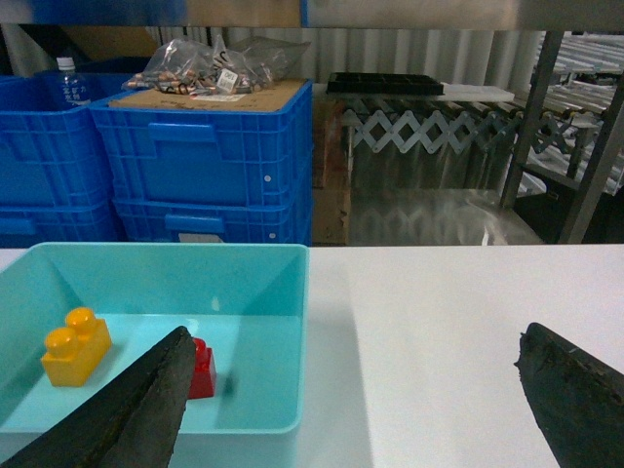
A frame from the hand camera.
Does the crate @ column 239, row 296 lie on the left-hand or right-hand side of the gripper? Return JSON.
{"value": "left"}
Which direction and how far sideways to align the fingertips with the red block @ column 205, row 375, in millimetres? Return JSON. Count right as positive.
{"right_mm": -115}
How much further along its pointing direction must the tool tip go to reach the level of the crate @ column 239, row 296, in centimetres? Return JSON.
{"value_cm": 29.4}
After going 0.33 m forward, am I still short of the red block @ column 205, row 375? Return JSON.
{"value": false}
